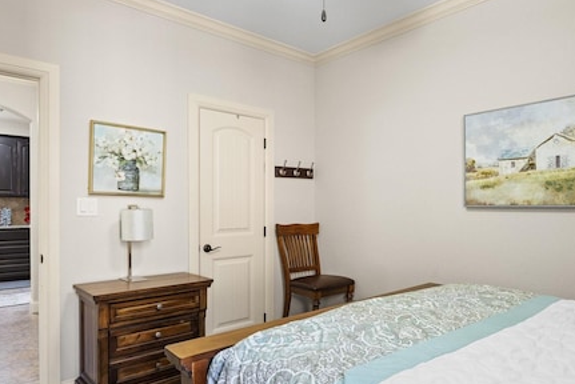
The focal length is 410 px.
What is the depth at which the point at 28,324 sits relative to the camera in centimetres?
455

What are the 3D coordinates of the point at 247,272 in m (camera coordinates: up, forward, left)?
(-0.73, 3.69, 0.35)

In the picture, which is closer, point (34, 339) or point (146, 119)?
point (146, 119)

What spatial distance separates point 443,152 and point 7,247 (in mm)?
6967

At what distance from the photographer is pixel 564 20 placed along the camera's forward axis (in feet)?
7.76

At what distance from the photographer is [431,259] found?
10.0 feet

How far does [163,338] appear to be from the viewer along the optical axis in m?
2.65

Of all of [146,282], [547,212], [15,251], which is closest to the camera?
[547,212]

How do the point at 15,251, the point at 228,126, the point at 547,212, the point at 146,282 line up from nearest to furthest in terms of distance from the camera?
1. the point at 547,212
2. the point at 146,282
3. the point at 228,126
4. the point at 15,251

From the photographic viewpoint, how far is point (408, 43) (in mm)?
3268

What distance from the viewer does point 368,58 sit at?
361 centimetres

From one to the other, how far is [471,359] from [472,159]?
193 centimetres

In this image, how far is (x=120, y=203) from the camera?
3022 millimetres

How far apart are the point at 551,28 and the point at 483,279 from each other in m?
1.68

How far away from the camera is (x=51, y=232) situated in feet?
8.96

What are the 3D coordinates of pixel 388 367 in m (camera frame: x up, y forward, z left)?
(-0.50, 1.13, -0.29)

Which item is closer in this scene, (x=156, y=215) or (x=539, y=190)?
(x=539, y=190)

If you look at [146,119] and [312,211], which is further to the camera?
[312,211]

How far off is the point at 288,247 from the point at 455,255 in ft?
5.12

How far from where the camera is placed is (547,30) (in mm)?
2444

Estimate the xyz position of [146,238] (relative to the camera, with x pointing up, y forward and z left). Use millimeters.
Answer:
(-316, 2856, 944)

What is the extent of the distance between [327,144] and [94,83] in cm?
203

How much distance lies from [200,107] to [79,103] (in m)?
0.87
